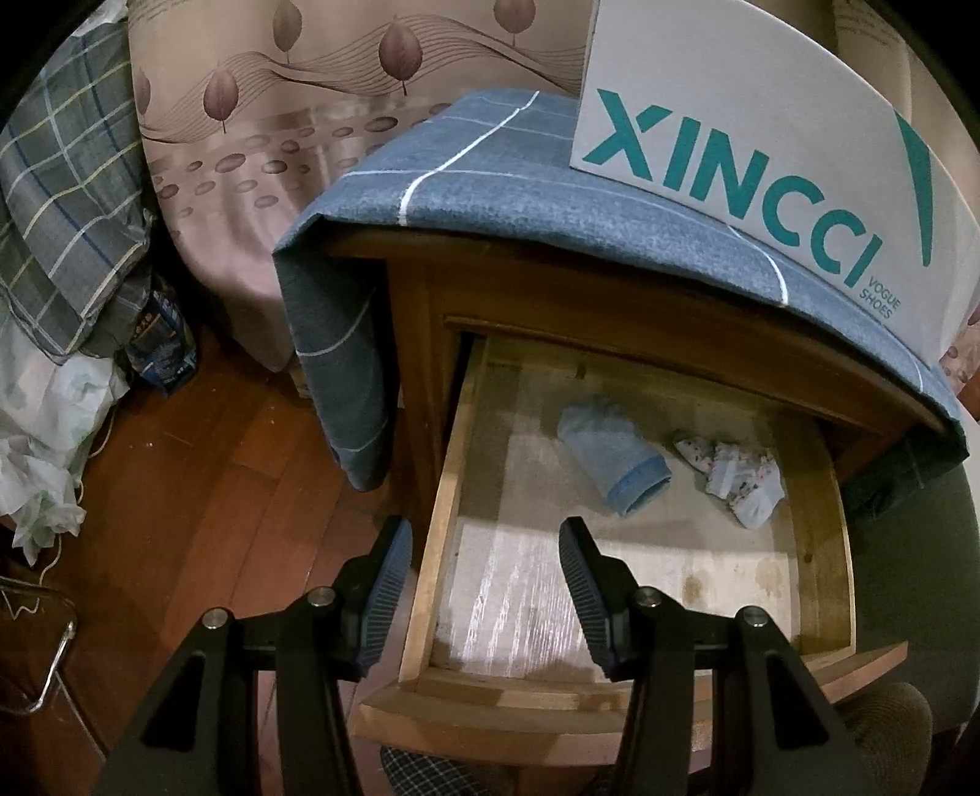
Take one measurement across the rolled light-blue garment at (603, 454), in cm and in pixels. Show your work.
Real size ≈ 5.4 cm
Opposite edges: (583, 470), (638, 429)
Size in pixels = sqrt((638 - 583)^2 + (470 - 429)^2) = 69 px
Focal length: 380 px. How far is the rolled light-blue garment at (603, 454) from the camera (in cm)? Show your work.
Distance = focal length * real size / size in pixels = 380 * 5.4 / 69 = 29.7 cm
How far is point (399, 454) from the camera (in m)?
0.576
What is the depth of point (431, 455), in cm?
30.2
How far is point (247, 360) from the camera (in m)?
0.666
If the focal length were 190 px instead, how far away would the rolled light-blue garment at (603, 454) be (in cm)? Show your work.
Distance = focal length * real size / size in pixels = 190 * 5.4 / 69 = 14.9 cm
